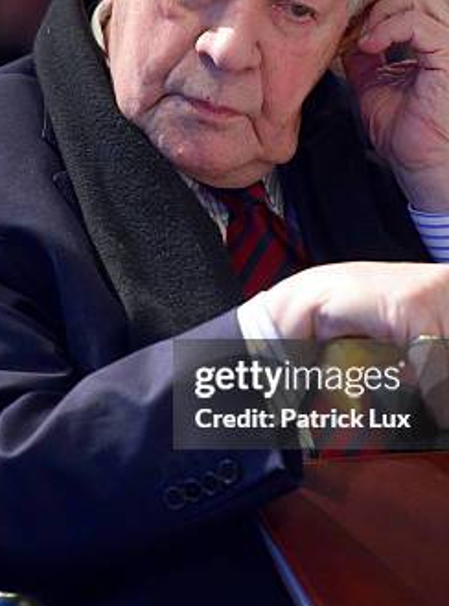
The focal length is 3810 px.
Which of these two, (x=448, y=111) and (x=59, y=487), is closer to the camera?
(x=59, y=487)

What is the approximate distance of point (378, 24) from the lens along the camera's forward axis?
18.1 feet

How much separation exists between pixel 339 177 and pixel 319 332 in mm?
1179

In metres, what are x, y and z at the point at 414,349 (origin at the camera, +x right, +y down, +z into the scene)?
(0.22, 0.05, 4.37)

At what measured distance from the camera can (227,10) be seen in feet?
16.3

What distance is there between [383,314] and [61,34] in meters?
1.00

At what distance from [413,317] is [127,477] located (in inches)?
14.8

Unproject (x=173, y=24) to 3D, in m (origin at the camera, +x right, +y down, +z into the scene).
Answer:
(-0.07, -0.36, 4.97)

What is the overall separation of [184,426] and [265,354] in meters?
0.12

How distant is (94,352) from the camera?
475 centimetres

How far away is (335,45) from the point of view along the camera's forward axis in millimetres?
5286

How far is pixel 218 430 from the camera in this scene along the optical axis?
4.40 metres

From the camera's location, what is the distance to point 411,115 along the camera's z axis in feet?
18.4

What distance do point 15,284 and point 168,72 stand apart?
0.42 m

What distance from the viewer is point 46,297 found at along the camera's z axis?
4826 millimetres

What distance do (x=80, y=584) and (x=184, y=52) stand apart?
760 millimetres

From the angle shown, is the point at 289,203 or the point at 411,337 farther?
the point at 289,203

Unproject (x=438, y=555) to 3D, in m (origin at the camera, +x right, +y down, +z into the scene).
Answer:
(0.26, 0.31, 4.64)

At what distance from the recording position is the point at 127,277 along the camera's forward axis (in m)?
4.80

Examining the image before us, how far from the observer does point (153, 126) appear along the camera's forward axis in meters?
5.05

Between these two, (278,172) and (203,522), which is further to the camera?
(278,172)
